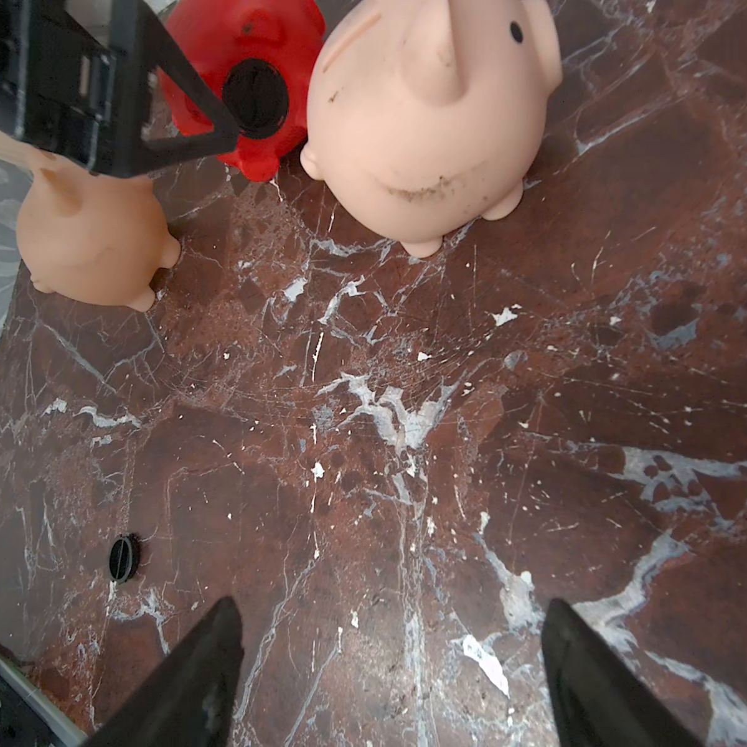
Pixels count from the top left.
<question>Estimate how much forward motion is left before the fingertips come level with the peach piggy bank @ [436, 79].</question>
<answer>12.0cm</answer>
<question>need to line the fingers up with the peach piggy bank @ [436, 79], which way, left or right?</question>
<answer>right</answer>
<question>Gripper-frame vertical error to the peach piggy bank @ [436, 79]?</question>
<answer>up: 11.0cm</answer>
